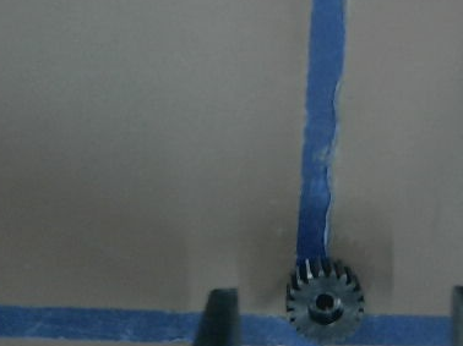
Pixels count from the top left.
> What is the distance between the camera and the small black bearing gear? Use millimeters. A rough figure will do.
160 mm
> What width must the gripper clear to close on the small black bearing gear? Use millimeters. A rough figure will do.
22 mm
